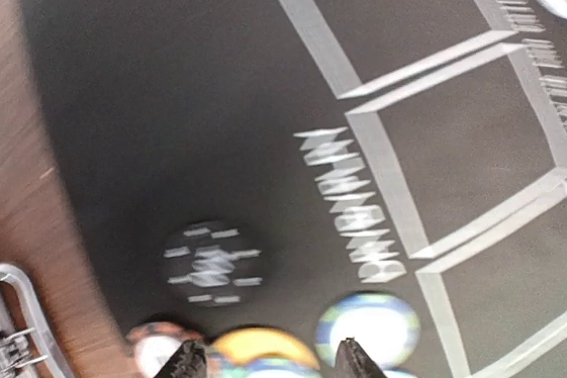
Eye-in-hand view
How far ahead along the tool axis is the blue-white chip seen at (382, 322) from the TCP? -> Approx. 37 mm
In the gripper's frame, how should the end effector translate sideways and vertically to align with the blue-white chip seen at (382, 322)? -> 50 mm right and 29 mm down
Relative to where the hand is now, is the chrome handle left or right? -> Left
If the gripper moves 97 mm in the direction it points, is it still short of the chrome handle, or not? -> No
